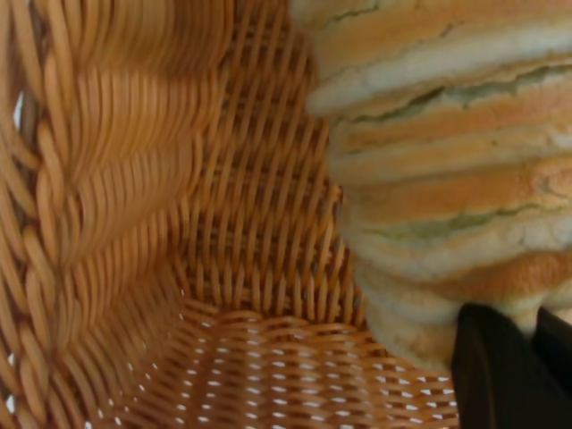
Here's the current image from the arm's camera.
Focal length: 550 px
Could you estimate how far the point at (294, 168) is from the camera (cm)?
about 20.4cm

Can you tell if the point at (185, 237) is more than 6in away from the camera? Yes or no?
yes

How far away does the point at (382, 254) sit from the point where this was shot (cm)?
about 11.1cm

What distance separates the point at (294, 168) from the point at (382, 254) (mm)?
about 99mm

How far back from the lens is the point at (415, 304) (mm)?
about 111mm

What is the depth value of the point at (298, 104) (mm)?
about 198mm

